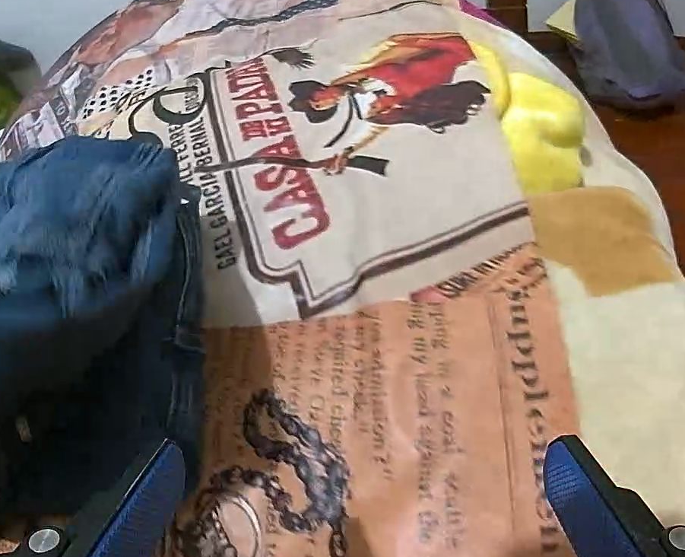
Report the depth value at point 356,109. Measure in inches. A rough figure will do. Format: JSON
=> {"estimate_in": 14}
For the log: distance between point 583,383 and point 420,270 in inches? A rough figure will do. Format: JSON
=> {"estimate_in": 4}
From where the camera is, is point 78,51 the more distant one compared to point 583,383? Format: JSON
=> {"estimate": true}
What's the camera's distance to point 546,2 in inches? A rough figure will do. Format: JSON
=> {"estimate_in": 46}
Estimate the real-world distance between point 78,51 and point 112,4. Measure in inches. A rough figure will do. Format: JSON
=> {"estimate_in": 34}
